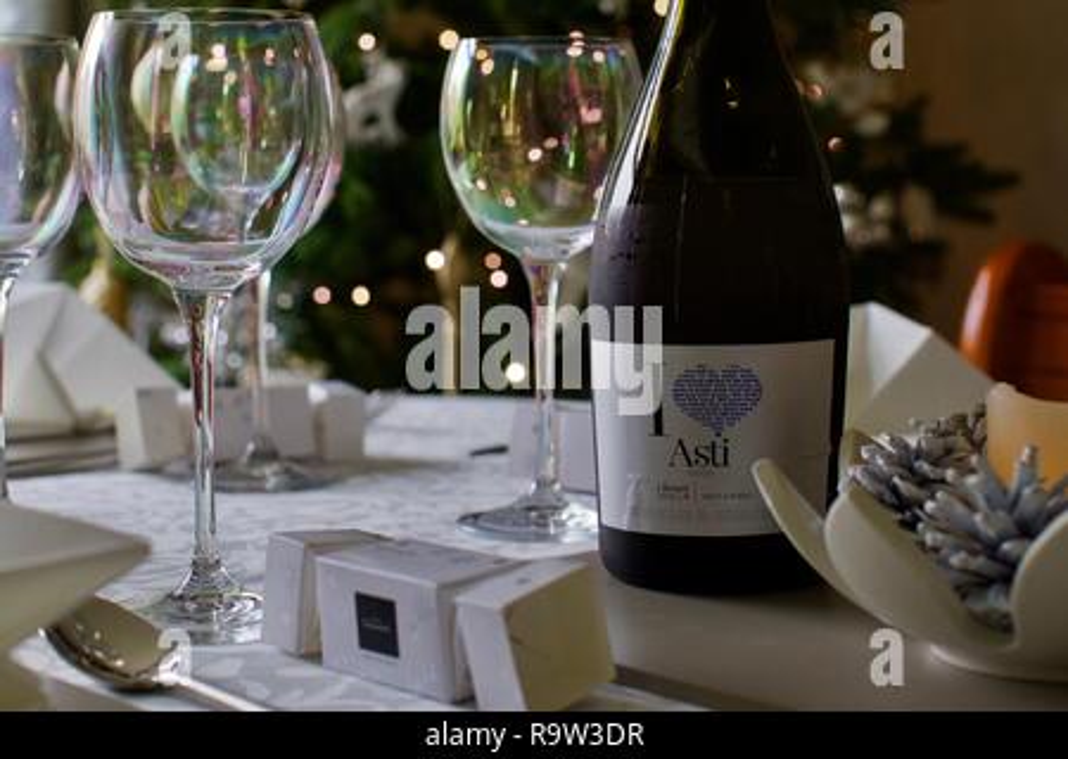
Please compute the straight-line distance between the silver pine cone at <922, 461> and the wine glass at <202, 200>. 240 mm
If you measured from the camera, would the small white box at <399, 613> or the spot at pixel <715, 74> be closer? the small white box at <399, 613>
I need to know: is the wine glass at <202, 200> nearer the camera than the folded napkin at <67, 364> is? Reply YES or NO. YES
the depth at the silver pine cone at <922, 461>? 793 mm
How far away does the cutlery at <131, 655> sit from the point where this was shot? 784 mm
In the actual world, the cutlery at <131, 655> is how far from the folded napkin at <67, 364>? 498 mm
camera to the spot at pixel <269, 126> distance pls 849 mm
